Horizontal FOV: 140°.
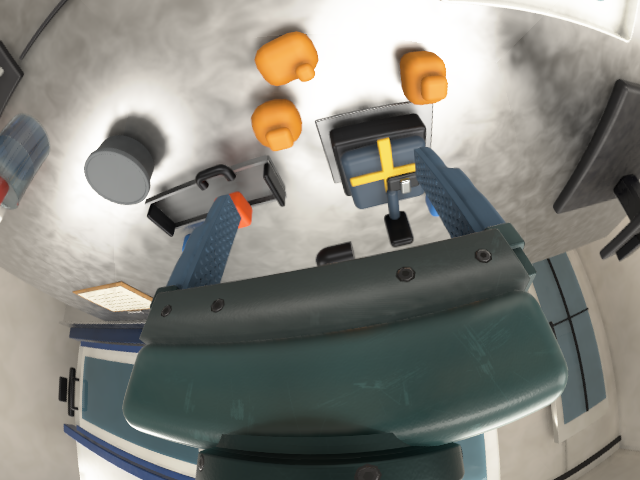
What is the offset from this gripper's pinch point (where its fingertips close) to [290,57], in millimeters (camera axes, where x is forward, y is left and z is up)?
(81, 32, 160)

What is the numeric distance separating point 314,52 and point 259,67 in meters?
0.063

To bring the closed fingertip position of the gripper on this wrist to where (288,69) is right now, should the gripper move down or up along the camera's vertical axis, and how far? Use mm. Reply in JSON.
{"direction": "up", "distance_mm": 152}

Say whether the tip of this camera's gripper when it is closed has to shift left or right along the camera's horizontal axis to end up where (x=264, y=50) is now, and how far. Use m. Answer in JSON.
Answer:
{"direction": "left", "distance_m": 0.060}

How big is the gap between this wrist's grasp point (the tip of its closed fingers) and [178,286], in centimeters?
9.5

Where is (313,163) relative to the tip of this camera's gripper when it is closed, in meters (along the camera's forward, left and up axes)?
(0.276, 0.012, 0.095)

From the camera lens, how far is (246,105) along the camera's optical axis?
0.318m

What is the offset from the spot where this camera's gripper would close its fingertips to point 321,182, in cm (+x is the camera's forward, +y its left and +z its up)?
(31.6, -0.2, 7.1)

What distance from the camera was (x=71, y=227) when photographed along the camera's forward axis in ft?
1.548

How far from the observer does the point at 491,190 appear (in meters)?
0.512

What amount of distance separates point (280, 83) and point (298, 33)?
0.063 meters

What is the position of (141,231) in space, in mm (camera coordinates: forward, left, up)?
(530, 429, 20)

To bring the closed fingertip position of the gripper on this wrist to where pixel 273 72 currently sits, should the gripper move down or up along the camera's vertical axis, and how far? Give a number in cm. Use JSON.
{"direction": "up", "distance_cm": 15.0}

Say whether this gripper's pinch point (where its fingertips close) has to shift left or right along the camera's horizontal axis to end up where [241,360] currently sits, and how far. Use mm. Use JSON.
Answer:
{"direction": "left", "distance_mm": 18}

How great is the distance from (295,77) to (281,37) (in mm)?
51

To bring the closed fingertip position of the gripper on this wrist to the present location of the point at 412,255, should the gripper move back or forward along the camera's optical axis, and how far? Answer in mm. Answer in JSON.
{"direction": "back", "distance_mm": 86}

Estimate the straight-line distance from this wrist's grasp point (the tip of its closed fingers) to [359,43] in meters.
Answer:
0.236

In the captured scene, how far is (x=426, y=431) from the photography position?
0.033 metres

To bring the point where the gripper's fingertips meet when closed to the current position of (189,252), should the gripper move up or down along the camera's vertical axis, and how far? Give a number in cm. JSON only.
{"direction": "down", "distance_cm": 3.9}

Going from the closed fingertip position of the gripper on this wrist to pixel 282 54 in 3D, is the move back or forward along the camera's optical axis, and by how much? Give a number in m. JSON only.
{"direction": "forward", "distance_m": 0.078}
